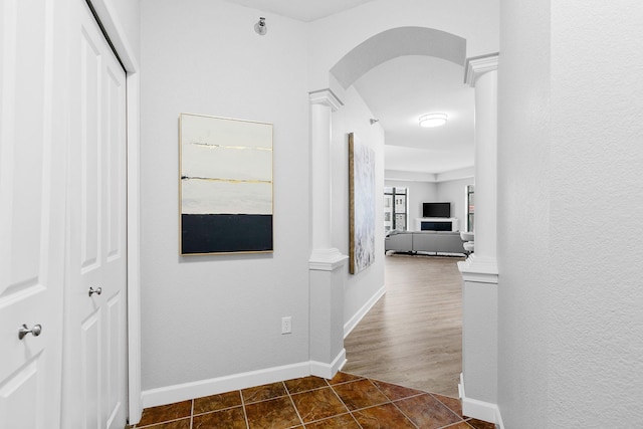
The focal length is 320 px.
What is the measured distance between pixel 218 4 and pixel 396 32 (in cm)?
120

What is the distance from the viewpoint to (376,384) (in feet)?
7.40

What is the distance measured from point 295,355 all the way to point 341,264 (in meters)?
0.74

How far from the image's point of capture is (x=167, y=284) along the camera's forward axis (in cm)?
201

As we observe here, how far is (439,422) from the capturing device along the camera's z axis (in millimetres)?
1833

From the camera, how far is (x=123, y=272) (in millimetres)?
1756

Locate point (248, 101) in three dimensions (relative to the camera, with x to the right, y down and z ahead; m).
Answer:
(-0.50, -0.77, 2.20)

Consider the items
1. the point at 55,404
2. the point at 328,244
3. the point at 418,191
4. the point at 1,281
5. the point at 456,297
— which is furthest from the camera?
the point at 418,191

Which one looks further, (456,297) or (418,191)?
(418,191)

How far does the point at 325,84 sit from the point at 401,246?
25.9 feet

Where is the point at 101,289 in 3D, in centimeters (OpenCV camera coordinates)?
(-100, 34, 146)

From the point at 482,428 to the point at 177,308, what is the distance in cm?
192

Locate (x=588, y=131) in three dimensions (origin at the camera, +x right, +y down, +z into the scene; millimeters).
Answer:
(717, -224, 862)

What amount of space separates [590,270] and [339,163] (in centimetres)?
240

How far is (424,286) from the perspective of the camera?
534cm

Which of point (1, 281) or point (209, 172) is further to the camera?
point (209, 172)

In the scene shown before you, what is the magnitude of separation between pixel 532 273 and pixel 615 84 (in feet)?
1.95

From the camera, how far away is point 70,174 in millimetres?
1137

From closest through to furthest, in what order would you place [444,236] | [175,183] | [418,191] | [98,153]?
[98,153], [175,183], [444,236], [418,191]

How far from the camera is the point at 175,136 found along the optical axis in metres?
2.02

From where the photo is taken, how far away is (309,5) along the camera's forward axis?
7.20 feet

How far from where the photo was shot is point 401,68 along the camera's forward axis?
3.20 metres
